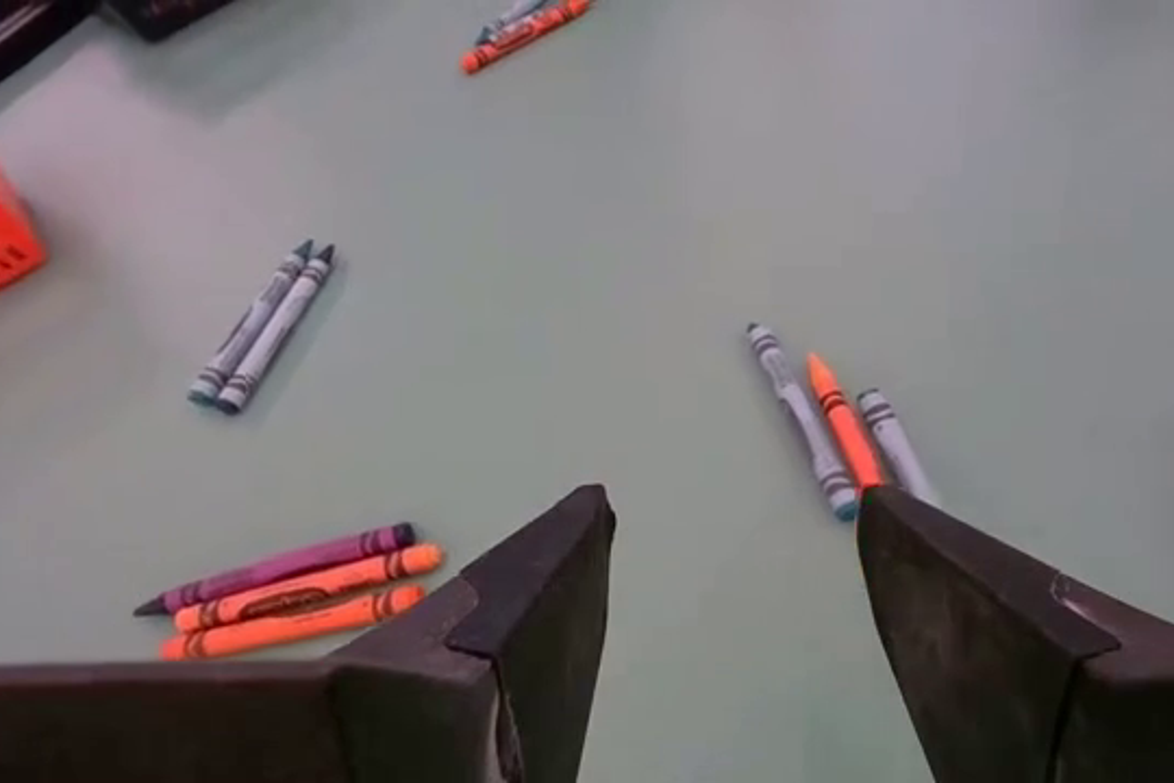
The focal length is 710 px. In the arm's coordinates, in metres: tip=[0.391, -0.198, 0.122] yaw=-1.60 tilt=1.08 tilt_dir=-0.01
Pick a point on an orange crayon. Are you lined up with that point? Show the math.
Orange crayon: pixel (840, 414)
Going straight down, the gripper lands at: (726, 741)
Offset right in the image ≈ 0.042 m
Offset up in the image ≈ 0.094 m
Image right, in the arm's axes = (cos(yaw), sin(yaw)) = (cos(-1.60), sin(-1.60)) = (-0.029, -1.000)
Image up, in the arm's axes = (-sin(yaw), cos(yaw)) = (1.000, -0.029)
Move = offset right × image right + offset up × image up = 0.042 × (-0.029, -1.000) + 0.094 × (1.000, -0.029) = (0.093, -0.045) m
New position = tip + move = (0.391, -0.198) + (0.093, -0.045) = (0.484, -0.243) m
Distance to move = √(0.093² + (-0.045)²) = 0.103 m
Lined up (within 0.02 m)? 0.103 ≥ 0.02, so no
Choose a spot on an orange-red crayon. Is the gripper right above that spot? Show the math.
Orange-red crayon: pixel (311, 588)
Going straight down, the gripper lands at: (726, 741)
Offset right in the image ≈ -0.129 m
Offset up in the image ≈ 0.045 m
Image right, in the arm's axes = (cos(yaw), sin(yaw)) = (cos(-1.60), sin(-1.60)) = (-0.029, -1.000)
Image up, in the arm's axes = (-sin(yaw), cos(yaw)) = (1.000, -0.029)
Move = offset right × image right + offset up × image up = -0.129 × (-0.029, -1.000) + 0.045 × (1.000, -0.029) = (0.049, 0.128) m
New position = tip + move = (0.391, -0.198) + (0.049, 0.128) = (0.440, -0.070) m
Distance to move = √(0.049² + 0.128²) = 0.137 m
Lined up (within 0.02 m)? 0.137 ≥ 0.02, so no
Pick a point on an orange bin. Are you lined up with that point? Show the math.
Orange bin: pixel (3, 242)
Going straight down, the gripper lands at: (726, 741)
Offset right in the image ≈ -0.336 m
Offset up in the image ≈ 0.222 m
Image right, in the arm's axes = (cos(yaw), sin(yaw)) = (cos(-1.60), sin(-1.60)) = (-0.029, -1.000)
Image up, in the arm's axes = (-sin(yaw), cos(yaw)) = (1.000, -0.029)
Move = offset right × image right + offset up × image up = -0.336 × (-0.029, -1.000) + 0.222 × (1.000, -0.029) = (0.232, 0.330) m
New position = tip + move = (0.391, -0.198) + (0.232, 0.330) = (0.623, 0.132) m
Distance to move = √(0.232² + 0.330²) = 0.403 m
Lined up (within 0.02 m)? 0.403 ≥ 0.02, so no
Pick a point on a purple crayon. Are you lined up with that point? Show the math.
Purple crayon: pixel (394, 536)
Going straight down, the gripper lands at: (726, 741)
Offset right in the image ≈ -0.105 m
Offset up in the image ≈ 0.060 m
Image right, in the arm's axes = (cos(yaw), sin(yaw)) = (cos(-1.60), sin(-1.60)) = (-0.029, -1.000)
Image up, in the arm's axes = (-sin(yaw), cos(yaw)) = (1.000, -0.029)
Move = offset right × image right + offset up × image up = -0.105 × (-0.029, -1.000) + 0.060 × (1.000, -0.029) = (0.063, 0.103) m
New position = tip + move = (0.391, -0.198) + (0.063, 0.103) = (0.454, -0.095) m
Distance to move = √(0.063² + 0.103²) = 0.121 m
Lined up (within 0.02 m)? 0.121 ≥ 0.02, so no
